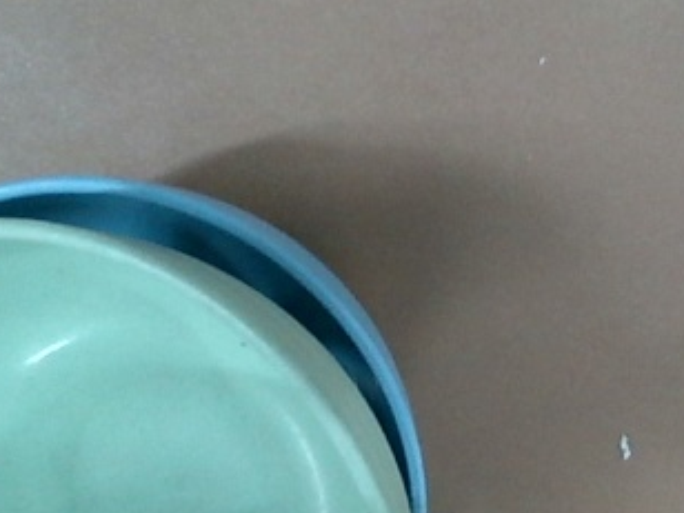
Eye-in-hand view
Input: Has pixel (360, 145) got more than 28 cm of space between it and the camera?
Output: nope
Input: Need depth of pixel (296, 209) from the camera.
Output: 21.9 cm
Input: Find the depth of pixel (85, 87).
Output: 22.2 cm
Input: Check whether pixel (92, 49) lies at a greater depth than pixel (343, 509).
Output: yep
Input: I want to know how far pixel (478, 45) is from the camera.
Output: 20.0 cm
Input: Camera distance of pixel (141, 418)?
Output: 19.8 cm
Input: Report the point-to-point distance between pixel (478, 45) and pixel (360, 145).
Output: 3.7 cm
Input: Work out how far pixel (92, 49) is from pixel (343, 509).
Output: 12.5 cm
